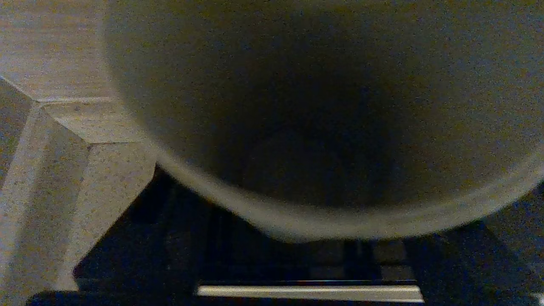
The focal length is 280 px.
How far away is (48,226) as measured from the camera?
0.630 feet

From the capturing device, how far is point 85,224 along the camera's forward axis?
210 millimetres

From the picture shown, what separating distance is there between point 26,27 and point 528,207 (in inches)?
11.52

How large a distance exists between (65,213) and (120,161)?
0.180 ft

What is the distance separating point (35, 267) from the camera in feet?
0.59

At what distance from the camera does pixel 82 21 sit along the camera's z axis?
0.493ft

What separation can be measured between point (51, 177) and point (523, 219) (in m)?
0.30

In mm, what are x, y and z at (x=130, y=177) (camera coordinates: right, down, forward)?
(-115, 17, 226)

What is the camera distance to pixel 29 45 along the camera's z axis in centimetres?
16.2

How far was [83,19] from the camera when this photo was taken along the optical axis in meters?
0.15

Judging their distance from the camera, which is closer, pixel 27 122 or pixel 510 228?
pixel 510 228

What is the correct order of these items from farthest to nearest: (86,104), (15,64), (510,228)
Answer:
1. (86,104)
2. (15,64)
3. (510,228)

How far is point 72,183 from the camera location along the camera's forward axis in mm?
216

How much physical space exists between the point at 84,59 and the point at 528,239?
27.3cm

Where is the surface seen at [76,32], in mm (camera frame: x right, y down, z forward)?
(-111, -71, 156)

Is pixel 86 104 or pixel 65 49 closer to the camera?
pixel 65 49

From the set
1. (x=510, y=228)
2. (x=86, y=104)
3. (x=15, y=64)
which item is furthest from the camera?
(x=86, y=104)

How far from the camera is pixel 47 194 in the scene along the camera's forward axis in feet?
0.64

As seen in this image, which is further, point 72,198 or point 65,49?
point 72,198

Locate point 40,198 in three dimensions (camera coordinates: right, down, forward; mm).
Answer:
(-160, 29, 189)

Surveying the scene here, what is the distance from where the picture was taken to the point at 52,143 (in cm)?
20.3

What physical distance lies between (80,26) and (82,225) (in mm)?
143

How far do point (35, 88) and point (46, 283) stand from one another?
0.14m
